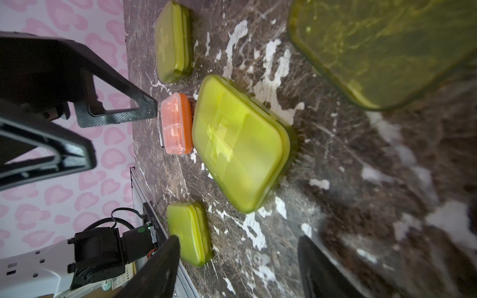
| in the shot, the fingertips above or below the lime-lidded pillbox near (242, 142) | Below. |
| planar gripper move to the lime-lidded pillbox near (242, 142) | 0.3 cm right / 4.2 cm up. |
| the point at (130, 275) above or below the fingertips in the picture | Below. |
